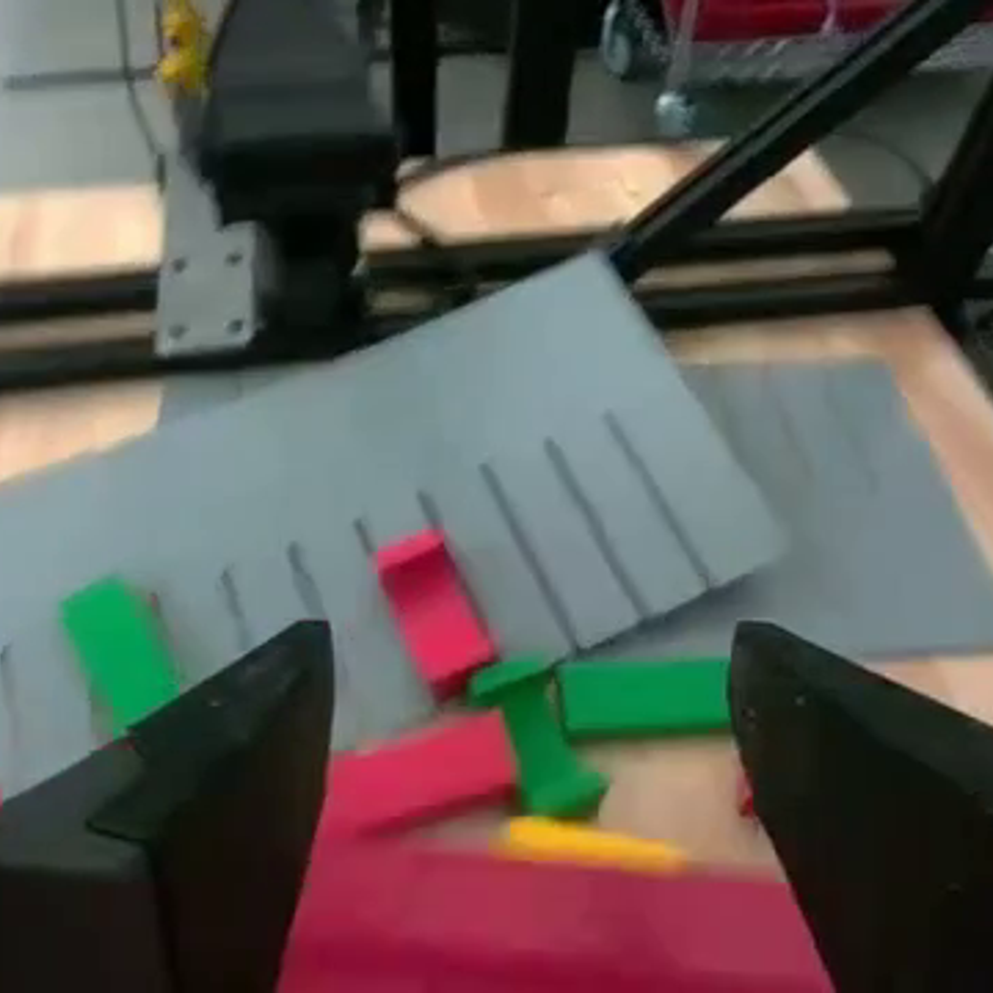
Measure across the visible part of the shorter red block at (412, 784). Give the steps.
Actual span ≈ 3.2 cm
Opposite edges: (402, 737), (421, 820)
Span in the image = √((421 - 402)² + (820 - 737)²) = 85 px
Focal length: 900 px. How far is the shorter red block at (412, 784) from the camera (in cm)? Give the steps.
Depth = focal length · actual span / span in the image = 900 · 3.2 / 85 = 33.9 cm
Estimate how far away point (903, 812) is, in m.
0.072
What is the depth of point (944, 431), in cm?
47.4
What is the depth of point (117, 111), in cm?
222.7
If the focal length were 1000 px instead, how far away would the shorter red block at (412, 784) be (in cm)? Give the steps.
Depth = focal length · actual span / span in the image = 1000 · 3.2 / 85 = 37.6 cm
